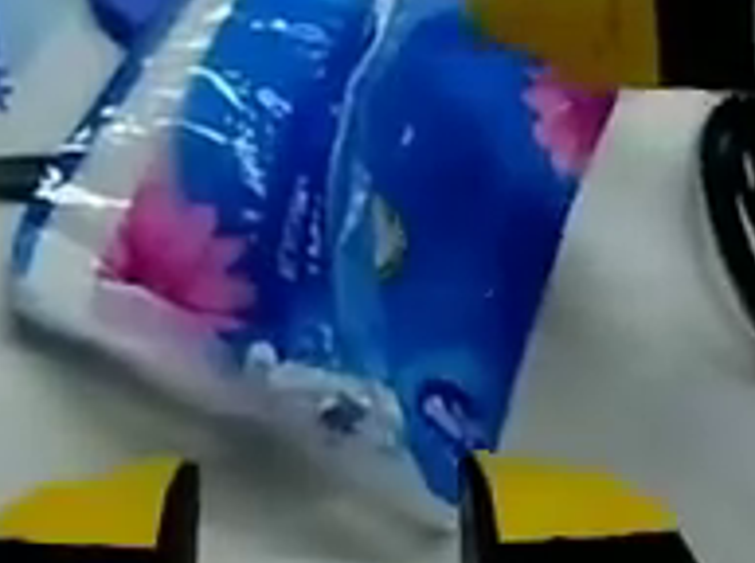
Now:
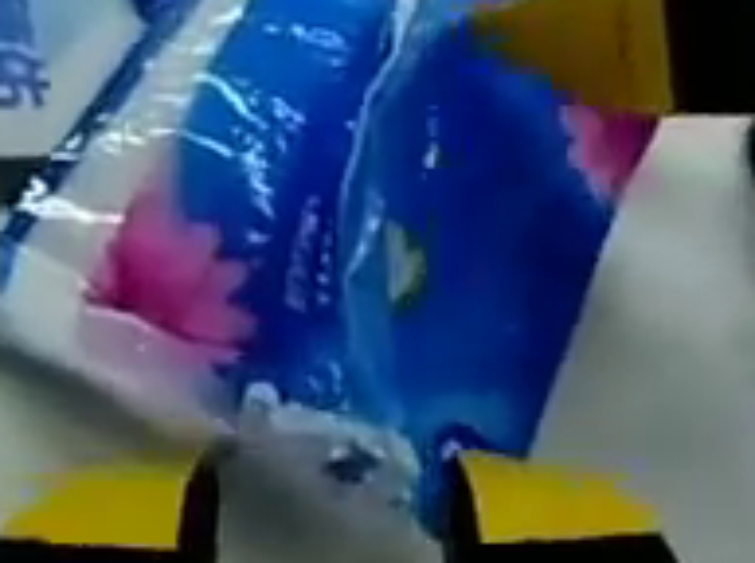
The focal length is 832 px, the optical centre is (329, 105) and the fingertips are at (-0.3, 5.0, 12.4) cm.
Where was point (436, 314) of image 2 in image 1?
[417, 281]
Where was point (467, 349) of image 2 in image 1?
[447, 313]
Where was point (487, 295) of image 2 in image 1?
[462, 265]
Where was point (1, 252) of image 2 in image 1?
[24, 236]
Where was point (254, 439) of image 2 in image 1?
[254, 395]
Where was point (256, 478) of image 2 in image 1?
[253, 430]
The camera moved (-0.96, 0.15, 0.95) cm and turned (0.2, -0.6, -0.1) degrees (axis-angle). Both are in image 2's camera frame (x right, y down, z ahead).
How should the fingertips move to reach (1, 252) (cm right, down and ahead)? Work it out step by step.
In image 1: (24, 236)
Lens distortion: too large to triangulate
Estimated depth: about 13.0 cm
Right of the camera: about -5.5 cm
Down from the camera: about 2.5 cm
Offset = (right, down, depth) - fingertips = (-5.5, 2.5, 13.0) - (-0.3, 5.0, 12.4) = (-5.2, -2.5, 0.6) cm
Between the fingers? no
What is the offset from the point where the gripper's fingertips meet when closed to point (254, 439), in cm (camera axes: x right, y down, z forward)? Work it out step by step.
In image 1: (254, 395)
Lens distortion: too large to triangulate
Estimated depth: about 12.6 cm
Right of the camera: about -1.2 cm
Down from the camera: about 5.4 cm
Offset = (right, down, depth) - fingertips = (-1.2, 5.4, 12.6) - (-0.3, 5.0, 12.4) = (-0.9, 0.4, 0.2) cm
Between the fingers? yes
